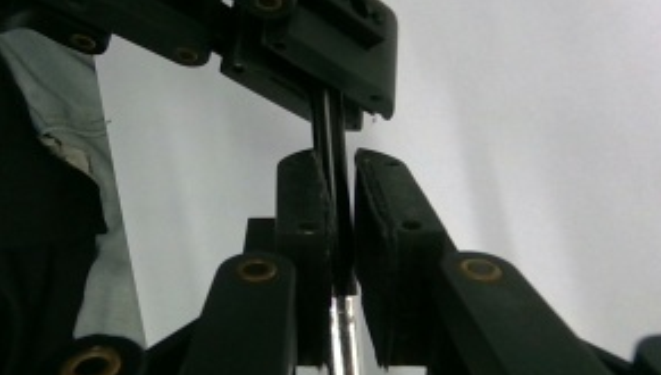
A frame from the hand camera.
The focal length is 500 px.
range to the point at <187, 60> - 11 centimeters
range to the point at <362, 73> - 9 centimeters
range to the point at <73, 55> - 24 centimeters
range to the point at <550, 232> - 16 centimeters
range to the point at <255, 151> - 18 centimeters
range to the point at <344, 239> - 9 centimeters
